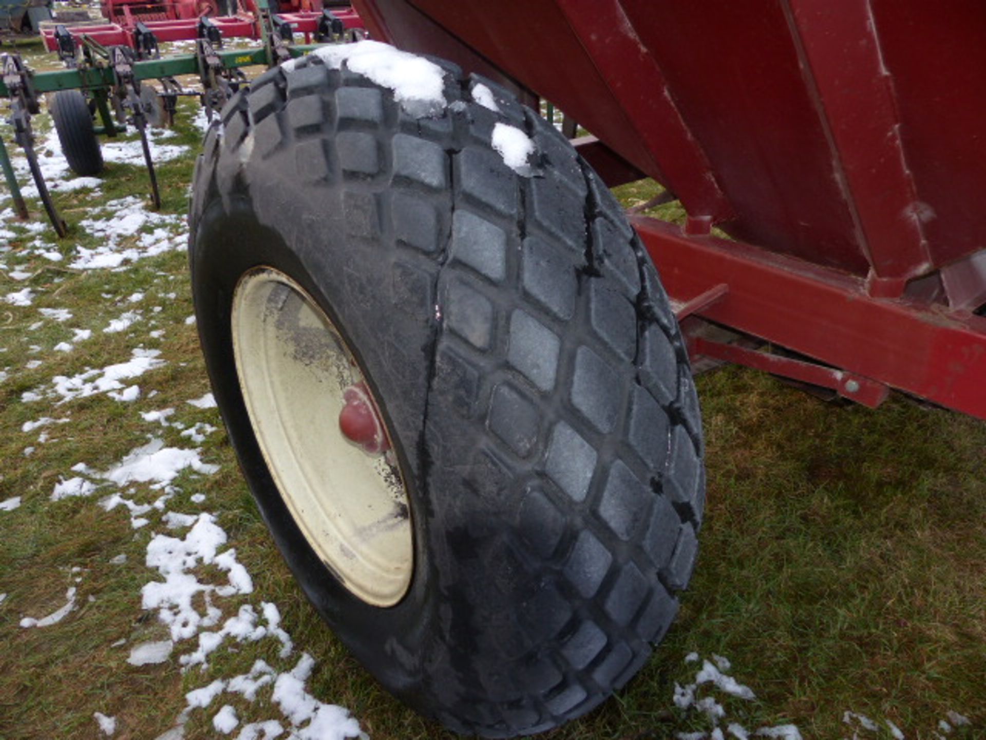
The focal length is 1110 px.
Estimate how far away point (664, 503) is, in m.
1.797
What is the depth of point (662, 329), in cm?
183.7
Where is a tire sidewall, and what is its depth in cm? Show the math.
Position in the image: (326, 594)
Opposite edges: (208, 207), (425, 708)
Apparent size = sqrt((425 - 208)^2 + (708 - 207)^2) = 546 px
True size ≈ 105.4 cm
Depth = focal length * true size / apparent size = 1110 * 105.4 / 546 = 214.3 cm
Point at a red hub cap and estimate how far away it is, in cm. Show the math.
Position in the image: (362, 420)
Opposite edges: (349, 387), (376, 454)
Apparent size = sqrt((376 - 349)^2 + (454 - 387)^2) = 72 px
True size ≈ 13.8 cm
Depth = focal length * true size / apparent size = 1110 * 13.8 / 72 = 212.8 cm
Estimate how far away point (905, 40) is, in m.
1.659
